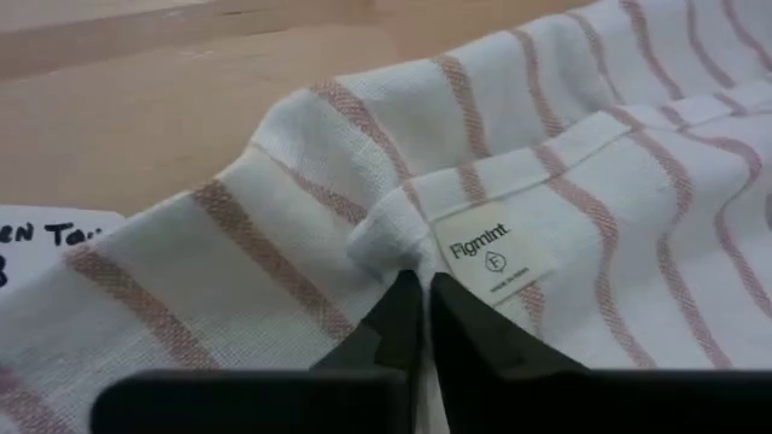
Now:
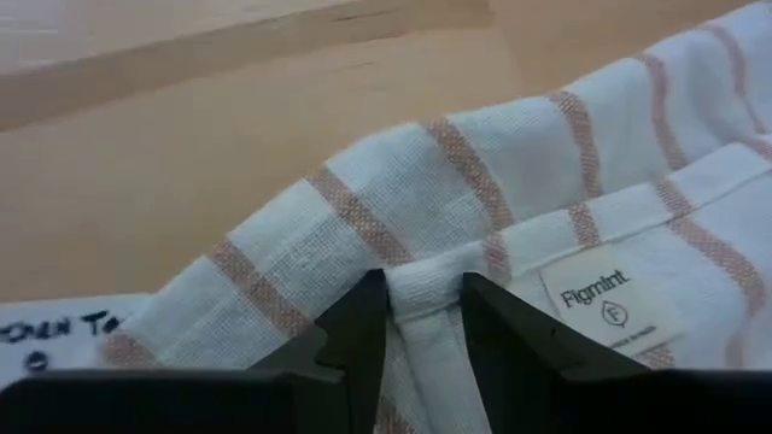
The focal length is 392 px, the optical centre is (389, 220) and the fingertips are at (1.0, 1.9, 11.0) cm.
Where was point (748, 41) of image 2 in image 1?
[604, 27]
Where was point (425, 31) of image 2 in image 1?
[312, 26]
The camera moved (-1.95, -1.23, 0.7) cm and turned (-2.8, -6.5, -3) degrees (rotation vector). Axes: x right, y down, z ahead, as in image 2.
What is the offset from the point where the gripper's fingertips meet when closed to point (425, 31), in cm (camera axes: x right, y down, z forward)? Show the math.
Same point in image 1: (312, 26)
Lens distortion: small
Without the rotation = (312, 26) rotated by (2.8, 6.5, 3) degrees = (367, 2)
Shift in x = 367 - 425 = -58 px
Pixels from centre = 367 - 389 = -22 px
Depth = (focal length * move right - pixels from centre * move ahead) / shift = (392 * (-1.95) - (-22) * 0.7) / (-58) = (-764.4 - (-15.4)) / (-58) = -749 / (-58) = 12.9 cm
Right of the camera = (x - centre x) * depth / focal length = (425 - 389) * 12.9 / 392 = 1.2 cm
Down from the camera = (y - centre y) * depth / focal length = (31 - 220) * 12.9 / 392 = -6.2 cm
From the fingertips = (right, down, depth) - fingertips = (1.2, -6.2, 12.9) - (1.0, 1.9, 11.0) = (0.2, -8.1, 1.9) cm
Between the fingers? no
